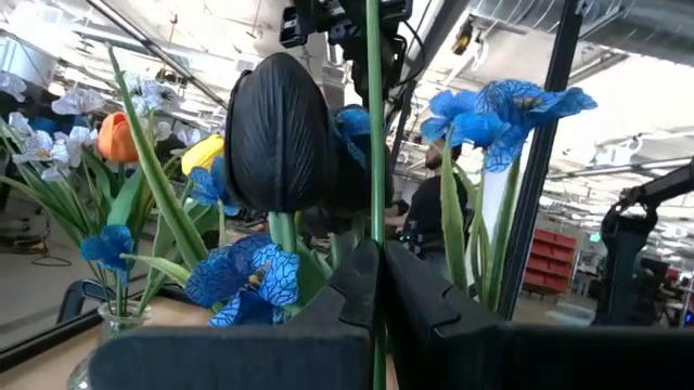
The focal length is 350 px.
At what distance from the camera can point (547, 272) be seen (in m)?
4.485

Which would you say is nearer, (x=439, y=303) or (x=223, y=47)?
(x=439, y=303)

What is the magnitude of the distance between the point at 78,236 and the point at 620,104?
469.1 centimetres

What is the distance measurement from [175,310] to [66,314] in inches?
6.72

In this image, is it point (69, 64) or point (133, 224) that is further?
point (69, 64)

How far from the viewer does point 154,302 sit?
27.65 inches

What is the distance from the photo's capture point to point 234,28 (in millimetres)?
4115

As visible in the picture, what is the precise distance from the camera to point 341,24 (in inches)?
17.34

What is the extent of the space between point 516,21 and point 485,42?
0.728m

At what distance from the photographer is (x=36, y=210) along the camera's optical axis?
4083mm

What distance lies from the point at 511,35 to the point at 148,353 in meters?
3.776

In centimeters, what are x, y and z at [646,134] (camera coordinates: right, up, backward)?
(360.3, 76.8, -420.8)

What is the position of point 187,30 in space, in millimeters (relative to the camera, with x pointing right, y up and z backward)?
(-2035, 2100, -4367)

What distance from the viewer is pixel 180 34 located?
175.04 inches

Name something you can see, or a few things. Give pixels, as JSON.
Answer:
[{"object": "green flower stem", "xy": [373, 130]}]

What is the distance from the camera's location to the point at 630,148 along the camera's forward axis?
4.545 metres

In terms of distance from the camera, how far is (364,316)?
6.2 cm
